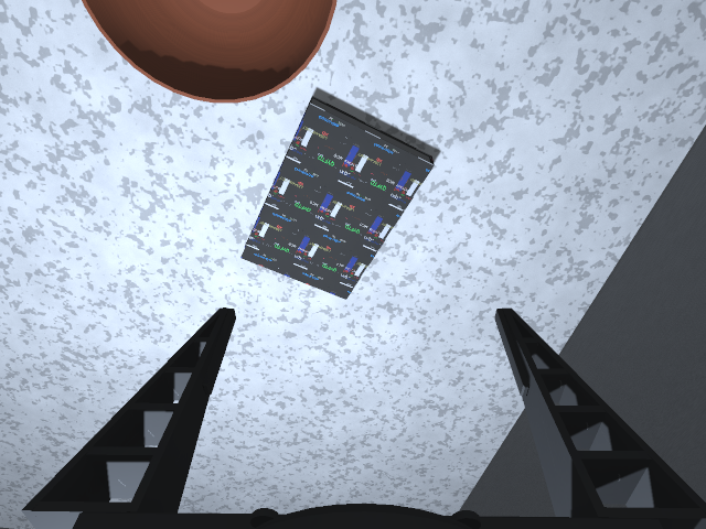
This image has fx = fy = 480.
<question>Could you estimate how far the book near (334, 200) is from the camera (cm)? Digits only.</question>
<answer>49.0</answer>
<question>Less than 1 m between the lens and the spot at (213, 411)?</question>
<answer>yes</answer>
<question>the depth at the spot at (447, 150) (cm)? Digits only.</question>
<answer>48.1</answer>
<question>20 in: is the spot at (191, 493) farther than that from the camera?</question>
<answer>yes</answer>
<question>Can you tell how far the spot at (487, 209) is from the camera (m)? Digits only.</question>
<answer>0.520</answer>
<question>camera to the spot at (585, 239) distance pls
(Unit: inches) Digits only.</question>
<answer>21.3</answer>
